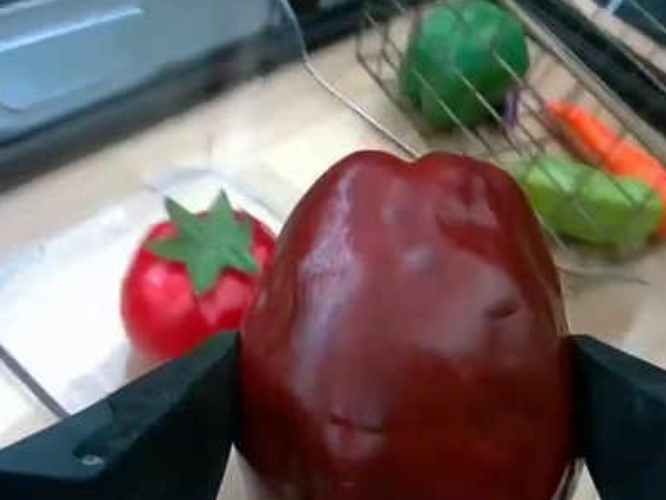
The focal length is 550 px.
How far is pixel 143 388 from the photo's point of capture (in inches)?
3.09

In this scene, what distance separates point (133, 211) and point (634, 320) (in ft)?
1.01

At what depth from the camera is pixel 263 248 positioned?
0.21 meters

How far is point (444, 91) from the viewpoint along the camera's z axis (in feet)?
1.19

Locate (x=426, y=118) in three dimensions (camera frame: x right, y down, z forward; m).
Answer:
(0.067, -0.093, 0.386)

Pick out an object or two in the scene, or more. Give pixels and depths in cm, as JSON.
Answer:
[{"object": "dark red apple", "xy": [402, 351], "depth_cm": 8.2}]

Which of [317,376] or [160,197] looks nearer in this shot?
[317,376]

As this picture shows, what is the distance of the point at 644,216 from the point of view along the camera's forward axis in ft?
1.09

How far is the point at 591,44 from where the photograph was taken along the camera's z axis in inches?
20.88

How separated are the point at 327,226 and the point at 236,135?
0.828ft

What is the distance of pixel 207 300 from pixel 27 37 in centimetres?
22.9

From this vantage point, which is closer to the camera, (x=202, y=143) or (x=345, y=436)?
(x=345, y=436)

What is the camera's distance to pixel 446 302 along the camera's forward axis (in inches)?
3.33

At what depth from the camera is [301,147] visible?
34.4cm

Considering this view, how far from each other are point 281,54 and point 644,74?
1.222 feet

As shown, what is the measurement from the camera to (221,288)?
19.4cm

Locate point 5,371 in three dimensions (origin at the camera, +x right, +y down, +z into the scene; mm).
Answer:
(-131, 49, 223)

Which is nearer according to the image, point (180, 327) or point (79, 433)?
point (79, 433)
